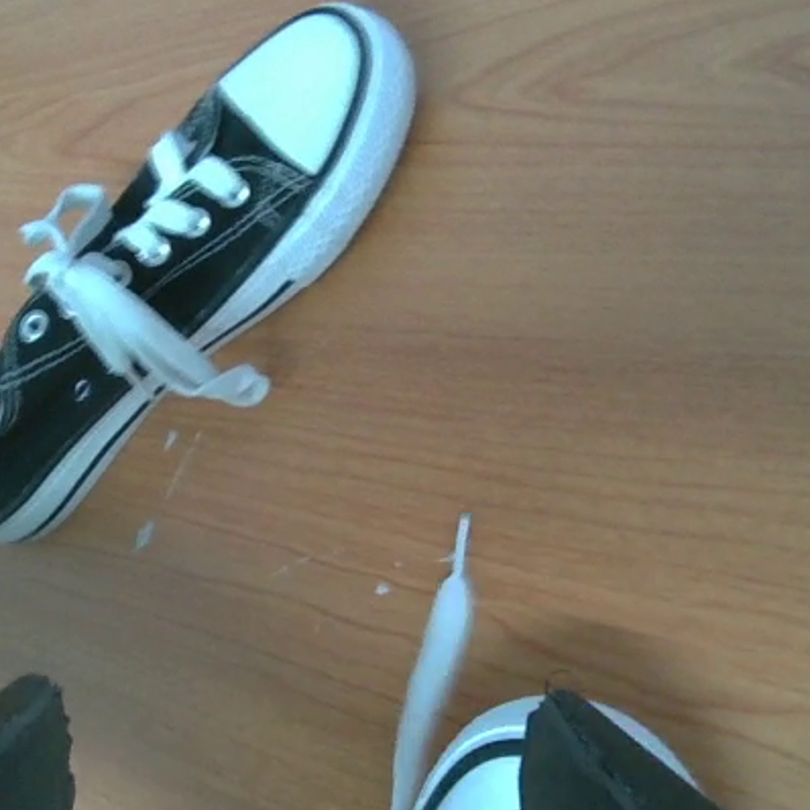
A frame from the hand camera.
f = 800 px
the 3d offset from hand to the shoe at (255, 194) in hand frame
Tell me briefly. 0.018 meters left, 0.032 meters up and 0.208 meters forward in the hand's frame.
